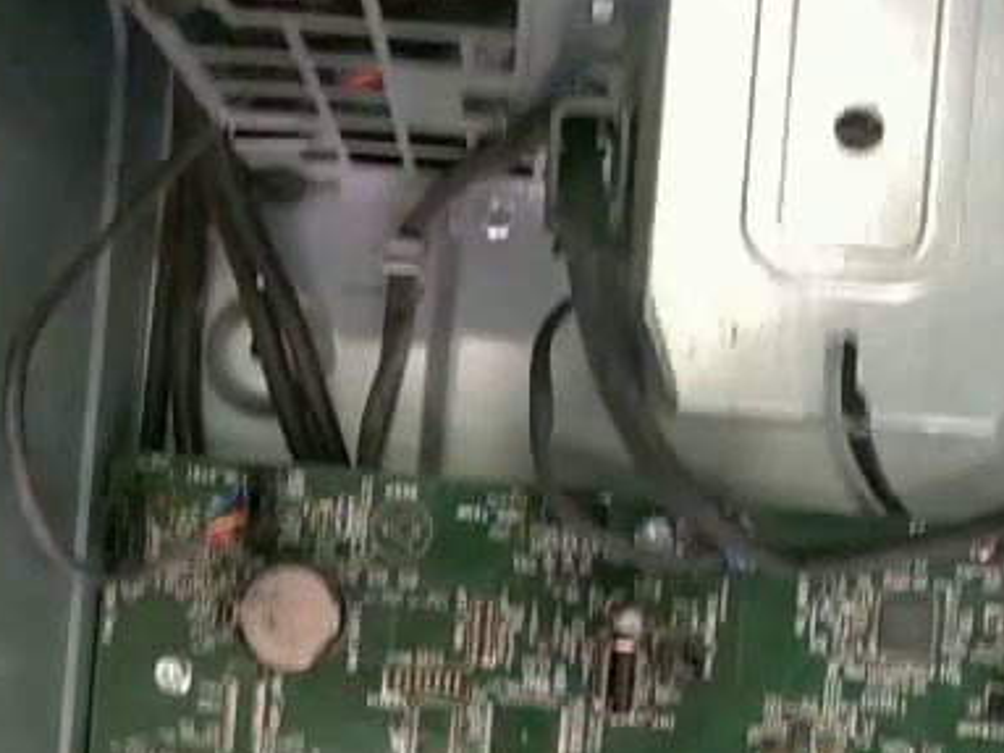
> To pick up the round coin battery, how wide is it across (cm)? Digits only.
2.2
> What is the distance between the camera and the round coin battery (cm)? Digits only.
20.6
